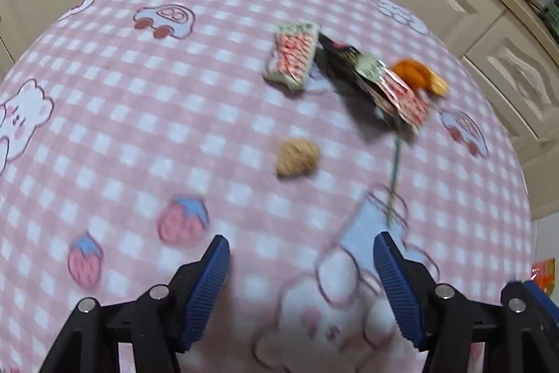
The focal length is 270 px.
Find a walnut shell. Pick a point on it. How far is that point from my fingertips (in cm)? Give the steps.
Where the fingertips would meet: pixel (299, 240), depth ≈ 13.1 cm
Walnut shell: pixel (298, 158), depth ≈ 15.3 cm
Forward = object depth - fingertip depth = 15.3 - 13.1 = 2.2 cm
Right of the fingertips ≈ -0.1 cm
Down from the fingertips ≈ -4.2 cm
Total distance = √(forward² + right² + down²) = √(2.2² + (-0.1)² + (-4.2)²) = 4.7 cm
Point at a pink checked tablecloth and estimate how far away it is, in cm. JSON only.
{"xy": [124, 123], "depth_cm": 14.4}
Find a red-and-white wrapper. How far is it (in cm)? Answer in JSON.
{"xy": [294, 55], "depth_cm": 17.6}
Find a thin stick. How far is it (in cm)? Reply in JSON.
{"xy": [394, 179], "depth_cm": 18.1}
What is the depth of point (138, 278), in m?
0.115
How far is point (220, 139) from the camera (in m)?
0.158
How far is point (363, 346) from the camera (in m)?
0.132
